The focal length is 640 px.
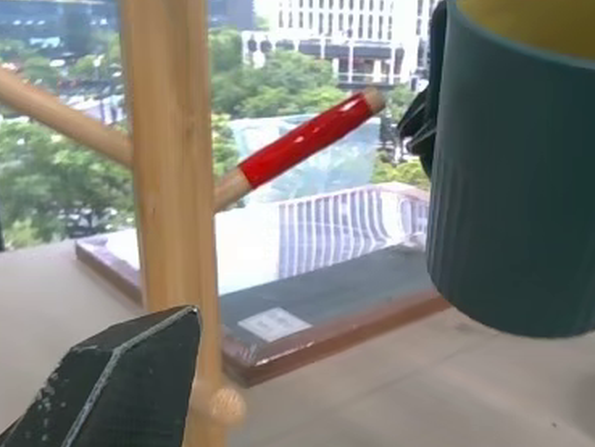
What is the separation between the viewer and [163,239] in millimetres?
186

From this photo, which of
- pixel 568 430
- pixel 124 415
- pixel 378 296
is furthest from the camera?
pixel 378 296

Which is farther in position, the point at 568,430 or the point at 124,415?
the point at 568,430

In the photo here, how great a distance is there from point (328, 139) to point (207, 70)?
40mm

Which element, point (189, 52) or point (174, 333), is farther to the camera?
point (189, 52)

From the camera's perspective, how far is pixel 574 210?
0.570 feet

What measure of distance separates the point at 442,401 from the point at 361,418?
0.176 feet

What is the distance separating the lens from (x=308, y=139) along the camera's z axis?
19.3 centimetres

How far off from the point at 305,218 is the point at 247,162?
48.7cm

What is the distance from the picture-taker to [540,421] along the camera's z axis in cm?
35.1

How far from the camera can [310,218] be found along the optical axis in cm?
68.1

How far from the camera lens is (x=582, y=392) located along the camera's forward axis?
1.242 ft

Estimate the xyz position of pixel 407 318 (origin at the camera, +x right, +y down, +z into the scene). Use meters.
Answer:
(0.084, 0.074, 0.483)

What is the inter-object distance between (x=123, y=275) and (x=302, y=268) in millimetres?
145

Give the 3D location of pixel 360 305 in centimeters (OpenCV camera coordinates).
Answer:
(4.8, 6.3, 48.2)

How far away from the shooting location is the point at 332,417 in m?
0.366

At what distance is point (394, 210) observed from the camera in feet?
2.330

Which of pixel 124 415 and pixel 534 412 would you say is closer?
pixel 124 415

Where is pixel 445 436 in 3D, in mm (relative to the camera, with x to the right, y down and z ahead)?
(83, 120, 342)

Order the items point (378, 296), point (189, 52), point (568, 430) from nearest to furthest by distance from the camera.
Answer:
point (189, 52) < point (568, 430) < point (378, 296)

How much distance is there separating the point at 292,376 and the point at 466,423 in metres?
0.117

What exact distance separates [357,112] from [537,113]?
0.181ft

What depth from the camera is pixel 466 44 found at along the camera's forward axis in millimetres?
168
